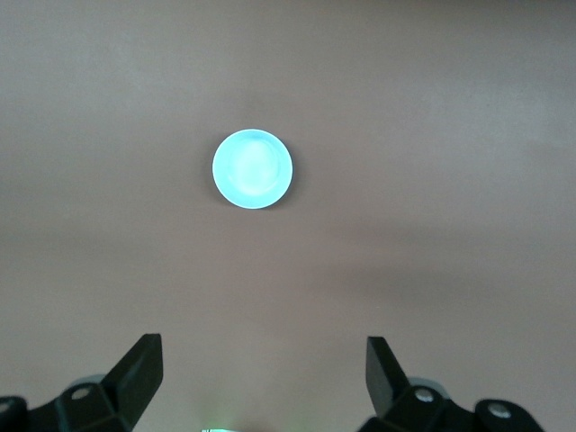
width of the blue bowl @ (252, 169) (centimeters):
13
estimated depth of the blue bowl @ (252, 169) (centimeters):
57
